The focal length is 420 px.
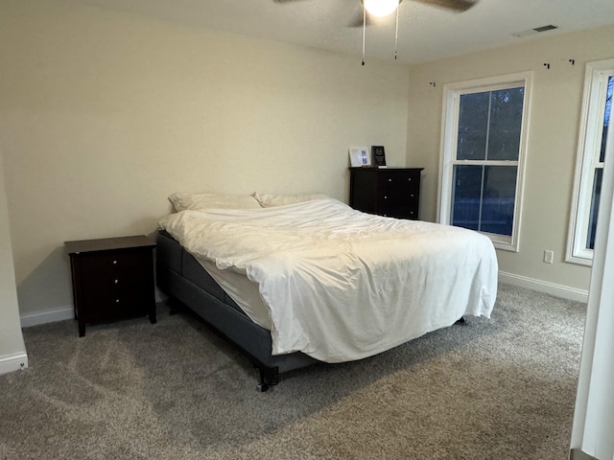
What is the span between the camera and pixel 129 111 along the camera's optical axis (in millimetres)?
3443

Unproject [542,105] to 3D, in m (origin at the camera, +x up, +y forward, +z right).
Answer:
(1.18, 3.99, 2.23)

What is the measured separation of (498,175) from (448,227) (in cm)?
172

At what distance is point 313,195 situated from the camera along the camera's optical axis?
434 cm

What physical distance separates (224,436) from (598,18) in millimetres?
4046

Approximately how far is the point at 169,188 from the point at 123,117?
679mm

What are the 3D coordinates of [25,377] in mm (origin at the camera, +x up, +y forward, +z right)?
(-856, 2451, -1636)

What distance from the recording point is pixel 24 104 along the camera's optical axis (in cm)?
304

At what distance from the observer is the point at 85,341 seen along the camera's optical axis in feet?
9.68

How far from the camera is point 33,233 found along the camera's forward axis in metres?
3.20

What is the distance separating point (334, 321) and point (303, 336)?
0.21 meters

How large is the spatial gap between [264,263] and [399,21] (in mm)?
2485

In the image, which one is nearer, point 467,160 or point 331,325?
point 331,325

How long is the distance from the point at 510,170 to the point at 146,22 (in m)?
3.75

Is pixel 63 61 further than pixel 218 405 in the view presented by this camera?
Yes

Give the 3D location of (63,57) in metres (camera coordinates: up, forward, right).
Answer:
(1.28, 3.14, -1.81)

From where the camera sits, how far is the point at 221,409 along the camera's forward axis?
7.08 feet

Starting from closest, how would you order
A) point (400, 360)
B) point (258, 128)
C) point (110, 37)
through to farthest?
1. point (400, 360)
2. point (110, 37)
3. point (258, 128)

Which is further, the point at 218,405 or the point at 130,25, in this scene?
the point at 130,25

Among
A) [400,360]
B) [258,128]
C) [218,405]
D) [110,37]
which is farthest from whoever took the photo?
[258,128]

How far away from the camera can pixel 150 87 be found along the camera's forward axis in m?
3.51

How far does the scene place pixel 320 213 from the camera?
13.1 ft

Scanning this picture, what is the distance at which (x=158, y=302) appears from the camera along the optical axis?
12.4 feet
